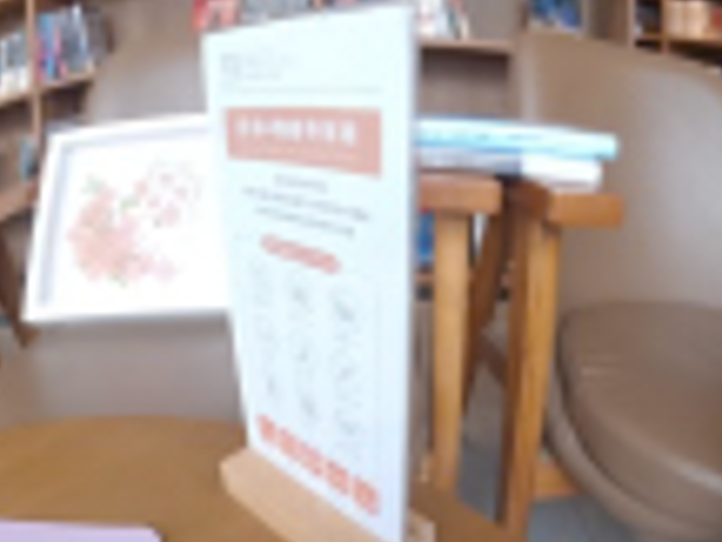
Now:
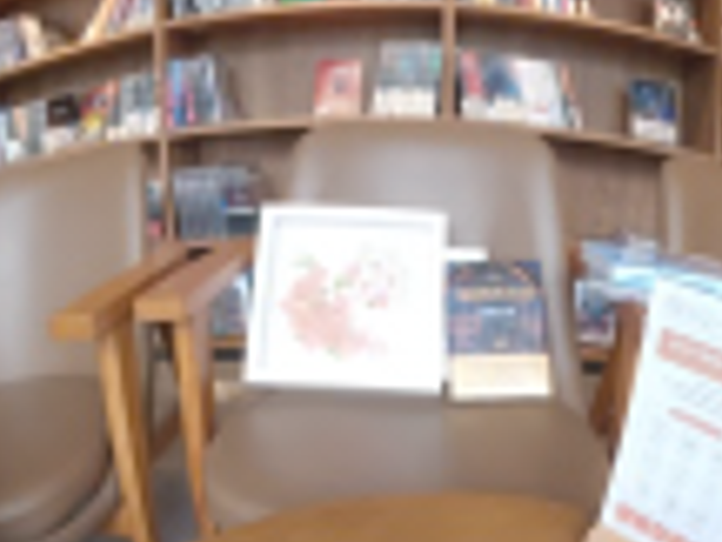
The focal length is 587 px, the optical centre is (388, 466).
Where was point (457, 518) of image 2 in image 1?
[84, 450]
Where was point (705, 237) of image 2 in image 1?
[563, 109]
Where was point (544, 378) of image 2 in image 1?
hidden
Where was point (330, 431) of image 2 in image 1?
[89, 364]
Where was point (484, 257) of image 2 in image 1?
hidden
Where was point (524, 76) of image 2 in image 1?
out of view
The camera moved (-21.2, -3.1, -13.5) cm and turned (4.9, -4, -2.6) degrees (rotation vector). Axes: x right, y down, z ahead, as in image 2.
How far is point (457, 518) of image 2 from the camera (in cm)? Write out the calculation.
In image 1: (84, 450)
Lens distortion: too large to triangulate
Depth by eye ≈ 46.1 cm
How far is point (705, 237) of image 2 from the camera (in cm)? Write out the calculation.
In image 1: (563, 109)
Lens distortion: too large to triangulate
Depth by eye ≈ 83.3 cm
